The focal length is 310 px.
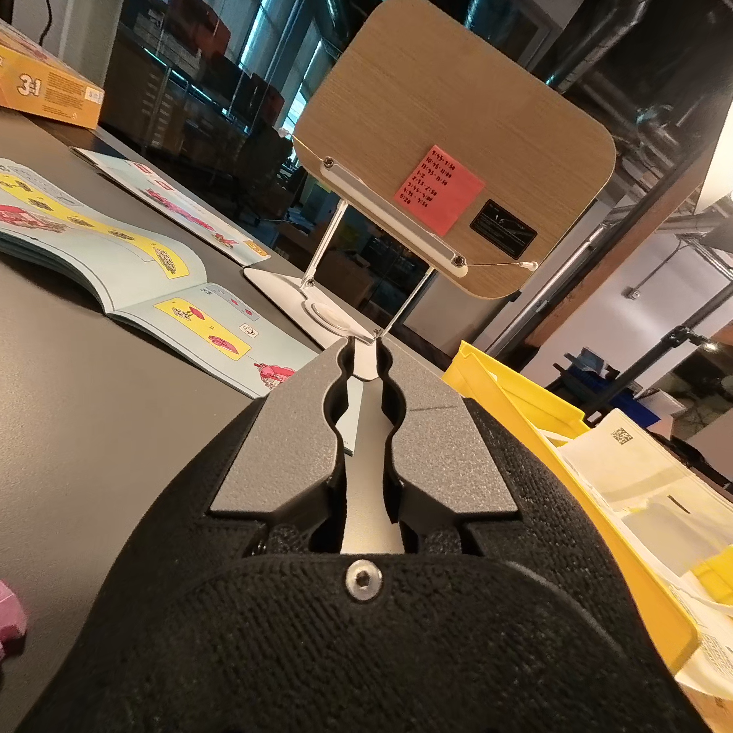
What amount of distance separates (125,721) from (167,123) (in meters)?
4.260

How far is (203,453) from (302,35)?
6.767 m

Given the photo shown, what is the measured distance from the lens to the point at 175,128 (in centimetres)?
312.5

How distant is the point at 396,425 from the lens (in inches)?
4.06

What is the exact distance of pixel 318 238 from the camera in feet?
9.616

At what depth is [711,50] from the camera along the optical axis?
215.7 centimetres

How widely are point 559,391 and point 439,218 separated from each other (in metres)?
3.019

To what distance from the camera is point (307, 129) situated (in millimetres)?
375

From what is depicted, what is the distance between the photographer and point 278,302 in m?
0.379

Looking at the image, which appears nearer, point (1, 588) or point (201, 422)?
point (1, 588)

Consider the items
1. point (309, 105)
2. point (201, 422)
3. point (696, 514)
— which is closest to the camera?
point (201, 422)

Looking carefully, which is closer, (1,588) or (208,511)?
(208,511)

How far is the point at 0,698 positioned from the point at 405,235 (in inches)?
15.70

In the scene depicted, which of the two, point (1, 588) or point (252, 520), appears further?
point (1, 588)

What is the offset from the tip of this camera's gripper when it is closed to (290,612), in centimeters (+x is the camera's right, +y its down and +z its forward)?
(-1.1, 5.1, -10.7)

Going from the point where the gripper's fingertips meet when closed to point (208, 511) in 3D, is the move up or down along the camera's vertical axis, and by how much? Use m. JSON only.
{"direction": "down", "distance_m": 0.044}

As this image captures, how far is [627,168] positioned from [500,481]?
4.585m

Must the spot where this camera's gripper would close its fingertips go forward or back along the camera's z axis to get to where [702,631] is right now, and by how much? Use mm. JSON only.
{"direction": "forward", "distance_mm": 46}

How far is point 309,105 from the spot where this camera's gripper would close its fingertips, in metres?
0.381

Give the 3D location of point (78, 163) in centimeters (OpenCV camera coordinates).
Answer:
(-33.8, -23.8, 36.1)

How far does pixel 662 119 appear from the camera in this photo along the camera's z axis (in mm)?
2235

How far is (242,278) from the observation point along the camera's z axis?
38.6cm

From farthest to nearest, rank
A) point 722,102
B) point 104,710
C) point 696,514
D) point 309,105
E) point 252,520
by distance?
point 722,102
point 309,105
point 696,514
point 252,520
point 104,710

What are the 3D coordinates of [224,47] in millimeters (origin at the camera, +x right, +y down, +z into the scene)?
(-1481, -3318, 3203)

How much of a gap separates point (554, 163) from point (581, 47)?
300.4 cm

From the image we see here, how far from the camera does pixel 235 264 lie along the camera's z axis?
40.8 cm

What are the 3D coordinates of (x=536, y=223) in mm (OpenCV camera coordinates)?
(199, -168, 361)
